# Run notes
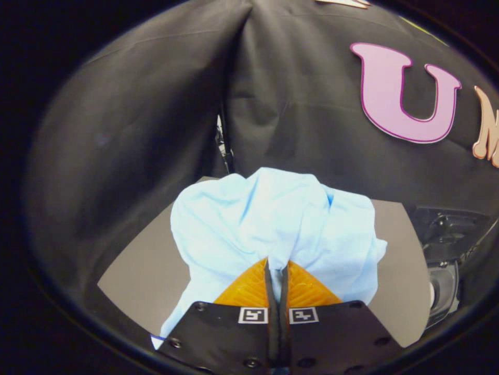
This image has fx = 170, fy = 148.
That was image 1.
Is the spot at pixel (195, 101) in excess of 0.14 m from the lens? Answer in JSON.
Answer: {"estimate": true}
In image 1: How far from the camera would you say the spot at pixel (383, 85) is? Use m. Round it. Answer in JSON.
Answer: {"estimate_m": 0.22}
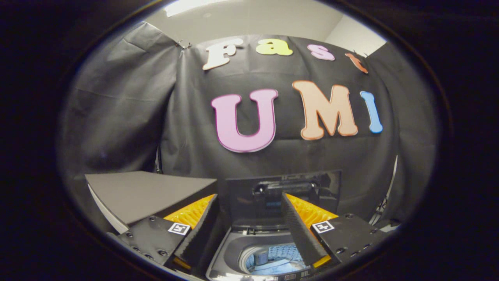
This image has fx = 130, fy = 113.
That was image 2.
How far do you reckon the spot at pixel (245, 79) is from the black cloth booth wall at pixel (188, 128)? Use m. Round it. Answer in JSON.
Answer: {"estimate_m": 0.40}
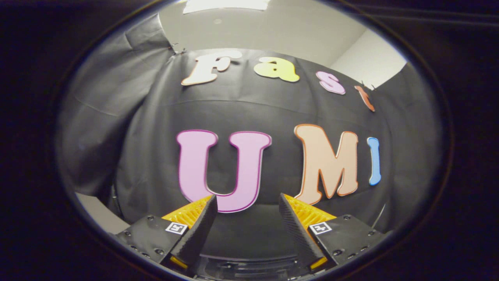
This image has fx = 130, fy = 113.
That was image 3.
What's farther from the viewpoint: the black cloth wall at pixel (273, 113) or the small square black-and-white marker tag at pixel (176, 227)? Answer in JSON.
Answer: {"estimate": "black cloth wall"}
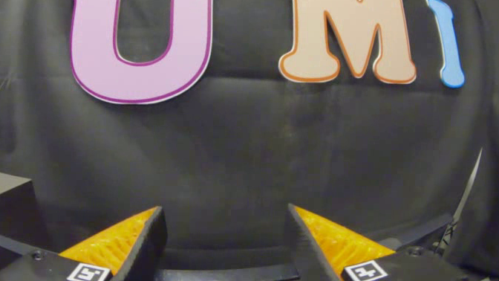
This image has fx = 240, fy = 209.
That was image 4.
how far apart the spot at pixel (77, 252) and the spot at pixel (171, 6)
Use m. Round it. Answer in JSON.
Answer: {"estimate_m": 0.38}
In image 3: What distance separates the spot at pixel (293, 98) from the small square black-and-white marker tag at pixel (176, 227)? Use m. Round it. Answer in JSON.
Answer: {"estimate_m": 0.54}
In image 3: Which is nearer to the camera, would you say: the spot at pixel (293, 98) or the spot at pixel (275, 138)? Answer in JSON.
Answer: {"estimate": "spot at pixel (275, 138)"}
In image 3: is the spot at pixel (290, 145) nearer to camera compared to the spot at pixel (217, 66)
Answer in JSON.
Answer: {"estimate": true}
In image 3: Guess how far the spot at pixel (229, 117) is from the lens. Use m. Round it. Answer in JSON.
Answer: {"estimate_m": 0.41}
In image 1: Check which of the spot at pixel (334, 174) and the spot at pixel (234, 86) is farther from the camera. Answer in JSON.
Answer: {"estimate": "spot at pixel (334, 174)"}
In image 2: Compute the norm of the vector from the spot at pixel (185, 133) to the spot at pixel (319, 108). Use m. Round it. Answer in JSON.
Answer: {"estimate_m": 0.62}
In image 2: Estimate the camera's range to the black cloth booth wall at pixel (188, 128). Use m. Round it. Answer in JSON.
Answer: {"estimate_m": 0.56}
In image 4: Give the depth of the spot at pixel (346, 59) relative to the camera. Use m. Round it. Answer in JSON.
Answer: {"estimate_m": 0.36}
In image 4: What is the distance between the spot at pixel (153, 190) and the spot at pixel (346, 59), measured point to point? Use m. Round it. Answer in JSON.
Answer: {"estimate_m": 0.41}
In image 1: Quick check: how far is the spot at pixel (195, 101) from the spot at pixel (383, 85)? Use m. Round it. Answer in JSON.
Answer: {"estimate_m": 0.40}
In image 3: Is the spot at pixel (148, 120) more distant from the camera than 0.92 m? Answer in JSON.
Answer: {"estimate": false}
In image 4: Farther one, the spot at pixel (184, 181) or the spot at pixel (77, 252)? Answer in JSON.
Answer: {"estimate": "spot at pixel (184, 181)"}
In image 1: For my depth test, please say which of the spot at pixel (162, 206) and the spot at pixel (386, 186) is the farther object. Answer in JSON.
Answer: {"estimate": "spot at pixel (386, 186)"}
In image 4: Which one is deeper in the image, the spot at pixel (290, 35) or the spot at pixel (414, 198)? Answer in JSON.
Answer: {"estimate": "spot at pixel (414, 198)"}
